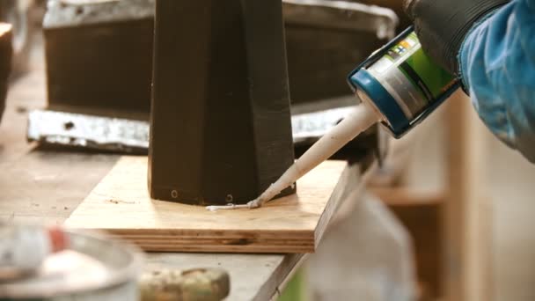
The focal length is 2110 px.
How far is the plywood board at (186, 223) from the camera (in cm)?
145.4
